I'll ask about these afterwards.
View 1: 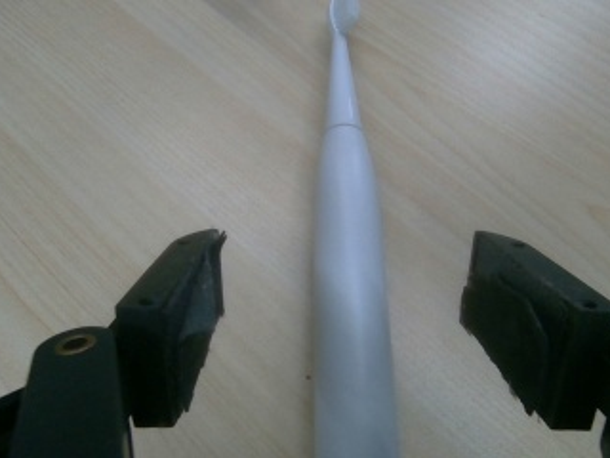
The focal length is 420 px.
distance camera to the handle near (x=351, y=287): 0.139 m
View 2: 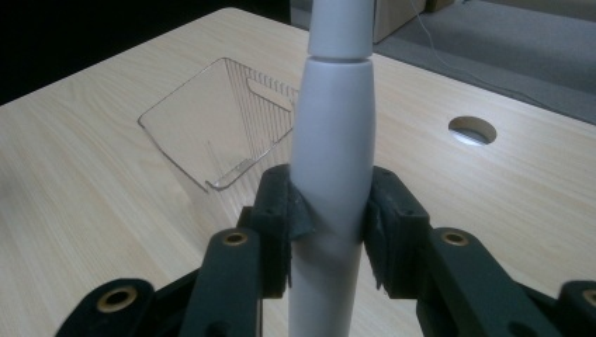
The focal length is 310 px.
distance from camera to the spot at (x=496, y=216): 0.270 m
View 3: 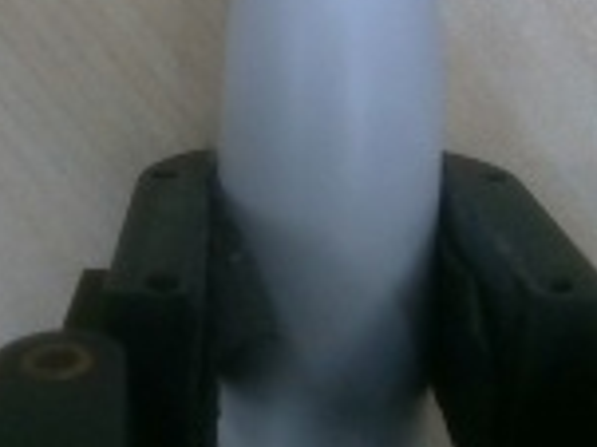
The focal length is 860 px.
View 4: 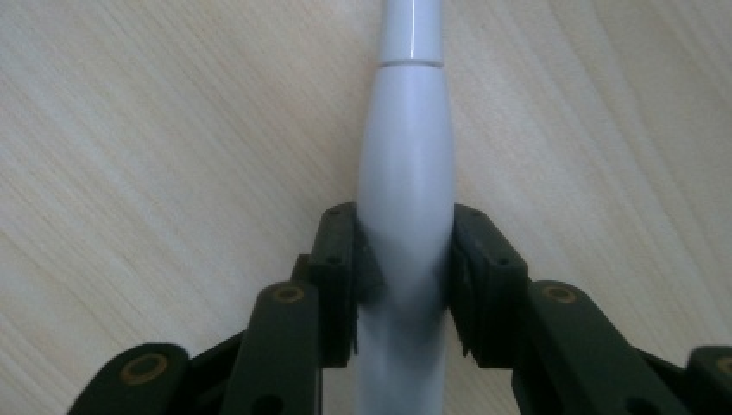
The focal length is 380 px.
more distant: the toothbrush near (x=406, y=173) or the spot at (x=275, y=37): the spot at (x=275, y=37)
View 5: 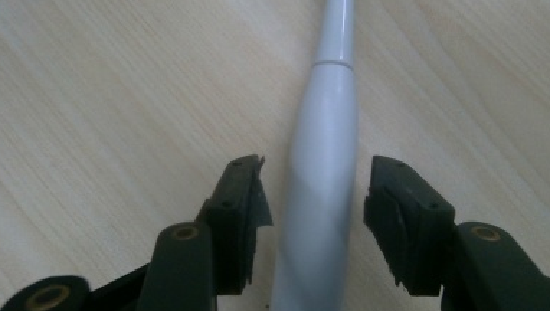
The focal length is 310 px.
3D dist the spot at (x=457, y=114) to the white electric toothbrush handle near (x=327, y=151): 0.064 m
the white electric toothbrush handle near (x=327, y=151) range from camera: 0.111 m
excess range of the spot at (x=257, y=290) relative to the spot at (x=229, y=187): 0.046 m
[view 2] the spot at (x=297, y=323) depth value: 0.116 m
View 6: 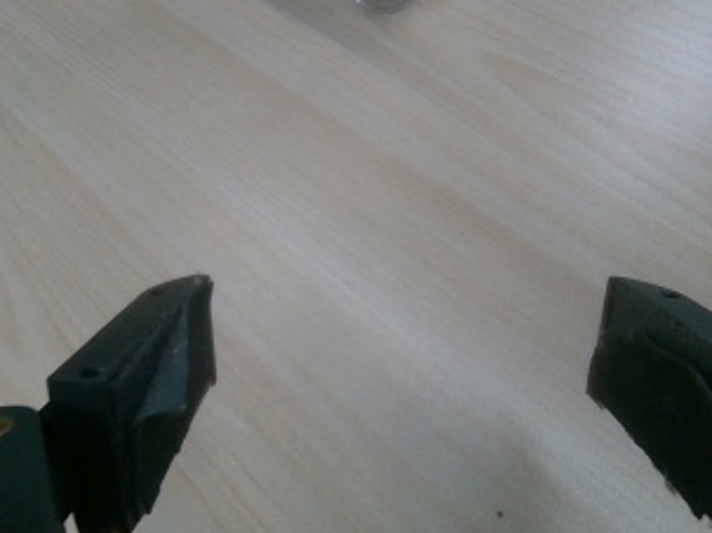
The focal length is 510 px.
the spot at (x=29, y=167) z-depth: 0.185 m
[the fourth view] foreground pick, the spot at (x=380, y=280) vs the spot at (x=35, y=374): the spot at (x=380, y=280)
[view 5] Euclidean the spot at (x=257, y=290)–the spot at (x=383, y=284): 0.051 m
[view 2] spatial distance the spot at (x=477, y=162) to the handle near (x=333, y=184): 0.290 m
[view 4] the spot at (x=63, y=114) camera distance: 0.110 m
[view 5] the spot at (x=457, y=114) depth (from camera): 0.130 m
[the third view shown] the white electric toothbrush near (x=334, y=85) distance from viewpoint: 0.080 m
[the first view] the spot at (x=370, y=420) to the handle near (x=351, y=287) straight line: 0.041 m
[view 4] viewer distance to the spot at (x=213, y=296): 0.122 m
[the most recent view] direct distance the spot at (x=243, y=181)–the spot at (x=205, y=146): 0.023 m
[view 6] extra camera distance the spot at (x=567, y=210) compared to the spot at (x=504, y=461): 0.037 m
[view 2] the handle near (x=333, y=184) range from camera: 0.083 m
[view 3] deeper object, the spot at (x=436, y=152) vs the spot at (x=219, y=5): the spot at (x=219, y=5)
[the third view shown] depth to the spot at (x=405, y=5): 0.080 m
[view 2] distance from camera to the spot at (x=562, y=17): 1.733 m
